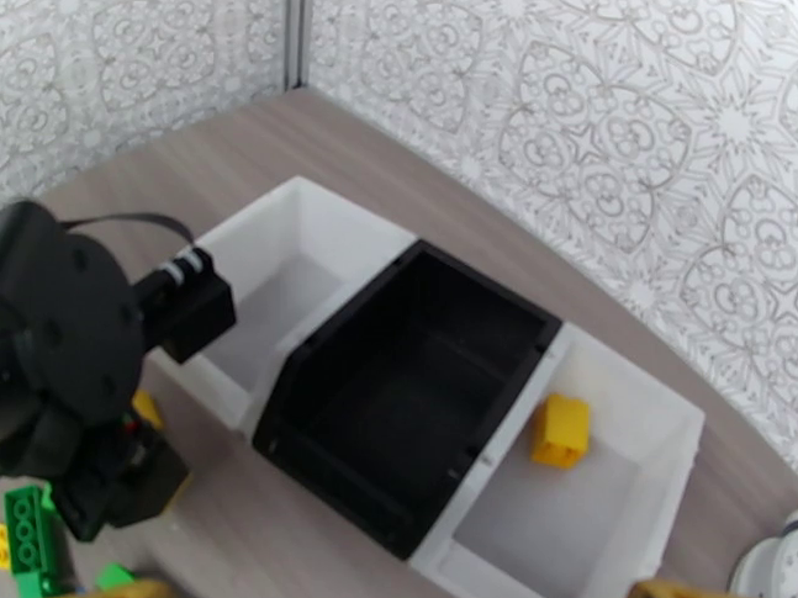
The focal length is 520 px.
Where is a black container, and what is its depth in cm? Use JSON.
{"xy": [385, 408], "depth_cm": 37.0}
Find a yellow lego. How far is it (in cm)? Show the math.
Pixel: (563, 418)
Endpoints: (557, 467), (566, 397)
Size in pixels = √((566 - 557)² + (467 - 397)²) = 71 px
Actual size ≈ 5.0 cm
Depth = focal length × actual size / size in pixels = 520 × 5.0 / 71 = 36.6 cm
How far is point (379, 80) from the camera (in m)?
0.601
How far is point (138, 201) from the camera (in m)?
0.478
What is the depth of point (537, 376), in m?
0.309
